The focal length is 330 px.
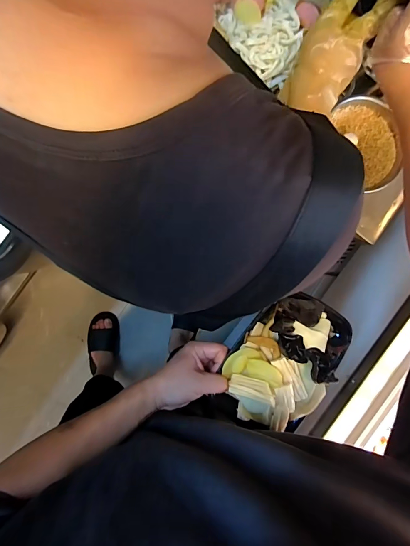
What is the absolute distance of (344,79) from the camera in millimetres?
498

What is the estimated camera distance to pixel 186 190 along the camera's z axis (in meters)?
0.175

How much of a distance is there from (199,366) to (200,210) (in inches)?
13.12

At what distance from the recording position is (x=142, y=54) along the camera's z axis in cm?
15.0

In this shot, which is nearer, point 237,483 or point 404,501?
point 404,501

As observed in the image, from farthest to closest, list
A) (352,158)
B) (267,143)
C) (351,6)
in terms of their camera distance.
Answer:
1. (351,6)
2. (352,158)
3. (267,143)

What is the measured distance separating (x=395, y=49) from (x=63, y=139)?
1.447ft

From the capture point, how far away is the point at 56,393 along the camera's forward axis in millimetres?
1521

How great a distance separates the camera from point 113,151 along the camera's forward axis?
161 mm

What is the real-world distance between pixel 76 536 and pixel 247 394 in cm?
25.8

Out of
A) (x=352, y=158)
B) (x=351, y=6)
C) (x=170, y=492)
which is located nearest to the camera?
(x=352, y=158)

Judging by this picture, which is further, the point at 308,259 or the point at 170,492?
the point at 170,492

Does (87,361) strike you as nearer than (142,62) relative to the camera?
No

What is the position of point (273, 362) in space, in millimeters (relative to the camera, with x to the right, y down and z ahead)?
(94, 123, 449)

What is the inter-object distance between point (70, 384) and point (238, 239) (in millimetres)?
1566

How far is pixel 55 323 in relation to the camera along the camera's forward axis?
60.76 inches

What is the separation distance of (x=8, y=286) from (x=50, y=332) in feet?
1.169

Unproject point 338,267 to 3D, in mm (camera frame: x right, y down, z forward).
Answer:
(424, -17, 1050)

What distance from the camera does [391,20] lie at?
1.333 ft

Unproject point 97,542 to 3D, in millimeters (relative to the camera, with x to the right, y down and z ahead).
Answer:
(-84, 210, 258)

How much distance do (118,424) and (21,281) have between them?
1082 millimetres

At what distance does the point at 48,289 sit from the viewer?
1488 millimetres

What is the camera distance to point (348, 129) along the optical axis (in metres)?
0.686
